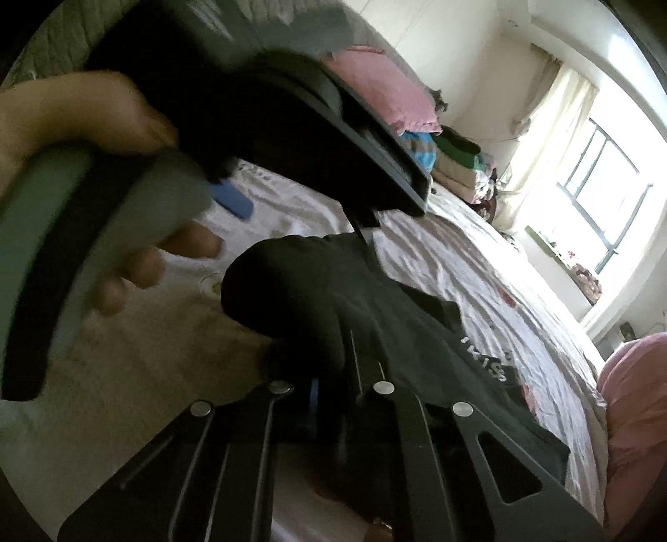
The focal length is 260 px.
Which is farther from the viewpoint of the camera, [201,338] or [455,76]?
[455,76]

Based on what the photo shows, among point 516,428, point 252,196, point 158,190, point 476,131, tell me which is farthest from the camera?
point 476,131

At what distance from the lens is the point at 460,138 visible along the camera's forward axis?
141.7cm

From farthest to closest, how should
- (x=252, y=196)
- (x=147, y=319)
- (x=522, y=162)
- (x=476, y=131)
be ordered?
1. (x=476, y=131)
2. (x=522, y=162)
3. (x=252, y=196)
4. (x=147, y=319)

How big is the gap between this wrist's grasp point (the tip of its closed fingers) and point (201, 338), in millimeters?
82

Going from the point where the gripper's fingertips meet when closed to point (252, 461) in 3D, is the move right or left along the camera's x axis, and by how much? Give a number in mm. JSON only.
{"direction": "left", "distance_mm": 20}

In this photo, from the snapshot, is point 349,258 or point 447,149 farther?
point 447,149

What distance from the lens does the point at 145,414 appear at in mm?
88

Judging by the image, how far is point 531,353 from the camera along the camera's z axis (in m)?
0.35

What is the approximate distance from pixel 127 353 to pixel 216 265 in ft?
0.35

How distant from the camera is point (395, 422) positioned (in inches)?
2.41

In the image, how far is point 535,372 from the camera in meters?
0.31

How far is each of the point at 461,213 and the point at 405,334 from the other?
1.10m

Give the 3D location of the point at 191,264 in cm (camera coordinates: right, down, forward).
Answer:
(-10.9, -0.7, 17.9)

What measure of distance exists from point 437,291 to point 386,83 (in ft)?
2.05

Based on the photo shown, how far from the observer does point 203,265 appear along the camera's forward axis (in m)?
0.19

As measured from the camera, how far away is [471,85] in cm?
180.7

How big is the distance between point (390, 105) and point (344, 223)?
431 mm

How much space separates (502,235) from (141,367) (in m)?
2.54

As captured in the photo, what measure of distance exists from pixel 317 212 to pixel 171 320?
0.24 meters

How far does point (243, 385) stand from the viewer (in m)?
0.13

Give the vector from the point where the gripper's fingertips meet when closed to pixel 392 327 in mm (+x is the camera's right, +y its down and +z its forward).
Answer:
(51, 8, 80)

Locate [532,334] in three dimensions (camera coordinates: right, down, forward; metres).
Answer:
(0.430, 0.131, 0.412)

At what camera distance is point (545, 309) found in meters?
0.69

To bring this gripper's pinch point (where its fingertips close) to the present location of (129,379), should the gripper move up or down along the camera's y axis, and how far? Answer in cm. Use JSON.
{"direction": "down", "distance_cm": 1.9}

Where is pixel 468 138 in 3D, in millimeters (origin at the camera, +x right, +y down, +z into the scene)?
(1425, -1411, 2109)

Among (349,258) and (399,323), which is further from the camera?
(349,258)
